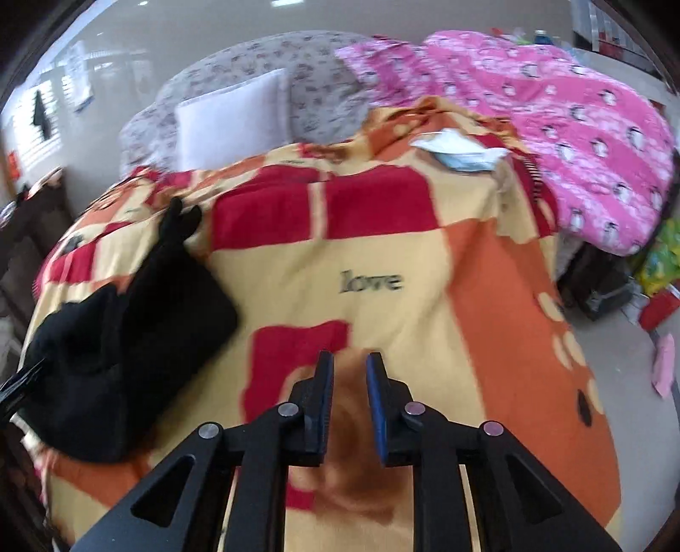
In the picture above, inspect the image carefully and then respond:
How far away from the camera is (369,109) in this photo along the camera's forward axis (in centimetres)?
69.2

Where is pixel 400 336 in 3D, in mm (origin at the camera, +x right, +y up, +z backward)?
(43, -35, -201)

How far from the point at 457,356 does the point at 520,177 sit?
1.119 ft

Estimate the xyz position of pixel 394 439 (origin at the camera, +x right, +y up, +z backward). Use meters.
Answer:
(0.015, -0.045, -0.069)

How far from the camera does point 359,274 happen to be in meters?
0.247

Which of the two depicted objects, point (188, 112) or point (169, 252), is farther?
point (188, 112)

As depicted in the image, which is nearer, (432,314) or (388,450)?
(388,450)

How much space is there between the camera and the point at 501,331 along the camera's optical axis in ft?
0.603

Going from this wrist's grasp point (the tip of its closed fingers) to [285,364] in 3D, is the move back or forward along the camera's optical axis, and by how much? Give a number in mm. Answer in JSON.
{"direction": "forward", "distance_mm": 64}

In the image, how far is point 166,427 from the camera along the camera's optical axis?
15.5 cm

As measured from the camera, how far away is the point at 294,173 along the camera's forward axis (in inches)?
17.37

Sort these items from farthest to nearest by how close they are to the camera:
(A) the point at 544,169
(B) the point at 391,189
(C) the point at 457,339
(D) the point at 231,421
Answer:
1. (A) the point at 544,169
2. (B) the point at 391,189
3. (C) the point at 457,339
4. (D) the point at 231,421

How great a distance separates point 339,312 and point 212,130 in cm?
74.3

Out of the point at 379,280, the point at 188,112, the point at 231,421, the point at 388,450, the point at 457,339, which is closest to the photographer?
the point at 388,450

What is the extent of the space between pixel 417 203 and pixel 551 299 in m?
0.184

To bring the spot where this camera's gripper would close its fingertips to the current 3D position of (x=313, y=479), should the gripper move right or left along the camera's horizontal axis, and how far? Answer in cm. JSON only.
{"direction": "left", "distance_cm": 2.1}

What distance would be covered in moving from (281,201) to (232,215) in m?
0.058

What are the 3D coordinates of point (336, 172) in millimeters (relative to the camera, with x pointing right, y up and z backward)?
(-18, 251, -511)

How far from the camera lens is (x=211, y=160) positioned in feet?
2.047

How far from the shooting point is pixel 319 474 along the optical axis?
13.6 cm

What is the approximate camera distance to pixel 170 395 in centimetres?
16.9

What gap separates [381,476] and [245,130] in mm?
814

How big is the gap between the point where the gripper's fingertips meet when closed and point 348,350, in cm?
6.9

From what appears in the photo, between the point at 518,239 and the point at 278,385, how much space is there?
13.55 inches

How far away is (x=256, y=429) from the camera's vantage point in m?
0.068

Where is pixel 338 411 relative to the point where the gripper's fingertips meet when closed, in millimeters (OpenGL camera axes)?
(-6, -46, -36)
